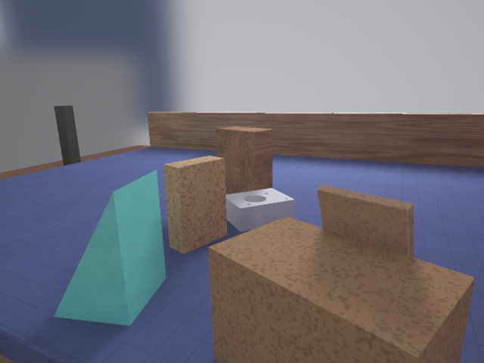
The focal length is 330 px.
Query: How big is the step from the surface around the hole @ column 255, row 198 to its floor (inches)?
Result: 0.3
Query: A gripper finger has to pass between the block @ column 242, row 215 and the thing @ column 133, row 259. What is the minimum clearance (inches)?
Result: 5.8
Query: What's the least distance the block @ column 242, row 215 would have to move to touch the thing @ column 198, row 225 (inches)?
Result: 0.9
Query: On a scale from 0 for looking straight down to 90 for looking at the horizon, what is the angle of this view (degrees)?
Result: 75
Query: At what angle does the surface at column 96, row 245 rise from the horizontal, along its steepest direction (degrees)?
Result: 90
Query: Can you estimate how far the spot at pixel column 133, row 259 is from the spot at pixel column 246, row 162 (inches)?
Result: 12.2
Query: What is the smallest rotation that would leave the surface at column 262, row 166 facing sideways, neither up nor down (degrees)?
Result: 0
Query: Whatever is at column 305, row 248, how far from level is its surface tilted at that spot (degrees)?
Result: 0
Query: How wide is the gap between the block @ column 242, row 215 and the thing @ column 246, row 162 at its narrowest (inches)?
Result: 0.2
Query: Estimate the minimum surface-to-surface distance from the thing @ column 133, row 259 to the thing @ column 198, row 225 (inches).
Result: 2.2
